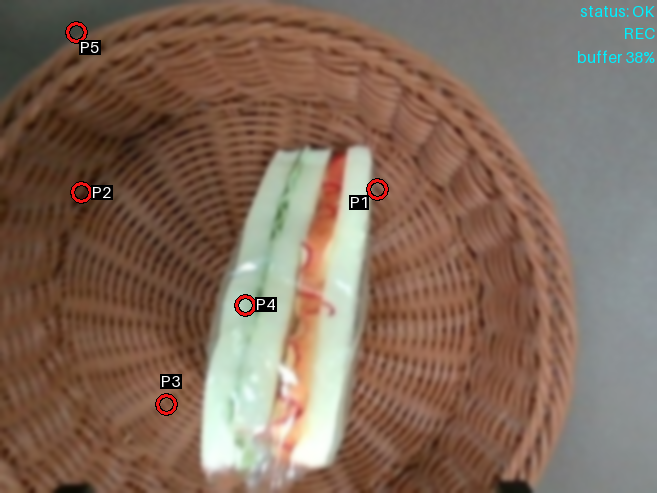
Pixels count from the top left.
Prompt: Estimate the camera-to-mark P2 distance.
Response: Roughly 35.1 cm from the viewpoint.

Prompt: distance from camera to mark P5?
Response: Somewhere near 35.2 cm.

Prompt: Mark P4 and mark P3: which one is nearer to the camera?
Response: It's mark P4.

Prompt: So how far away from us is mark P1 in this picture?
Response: About 32.8 cm.

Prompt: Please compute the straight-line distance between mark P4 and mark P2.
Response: It's about 13.5 cm.

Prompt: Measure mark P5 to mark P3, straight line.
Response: Looks like 19.3 cm.

